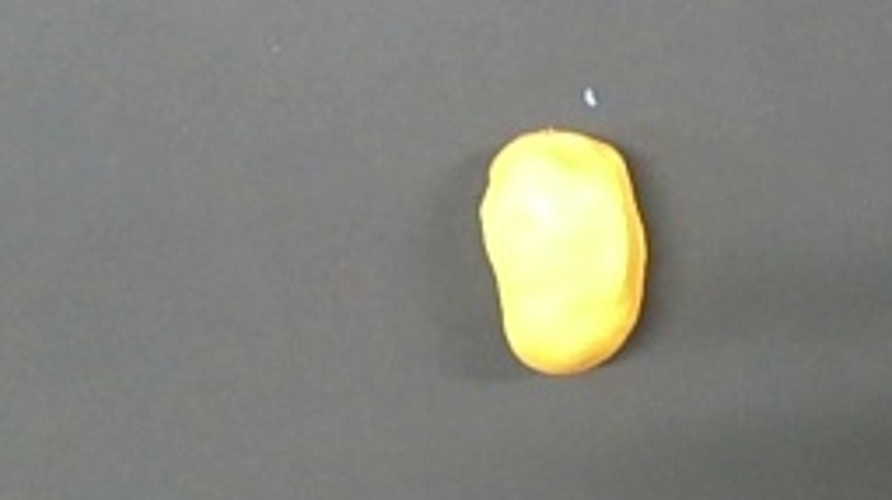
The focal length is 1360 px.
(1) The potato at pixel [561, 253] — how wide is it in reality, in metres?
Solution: 0.060
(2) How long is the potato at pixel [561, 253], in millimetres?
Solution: 92
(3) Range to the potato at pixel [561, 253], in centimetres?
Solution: 49.6
